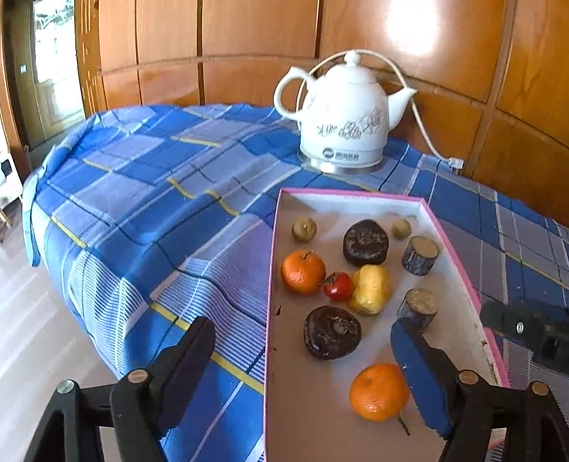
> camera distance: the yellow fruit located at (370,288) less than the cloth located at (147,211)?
yep
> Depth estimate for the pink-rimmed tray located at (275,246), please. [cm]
25.6 cm
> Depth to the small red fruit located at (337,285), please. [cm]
22.8 cm
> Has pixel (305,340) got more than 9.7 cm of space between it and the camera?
yep
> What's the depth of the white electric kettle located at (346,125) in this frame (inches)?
15.0 in
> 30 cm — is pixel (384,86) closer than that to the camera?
nope
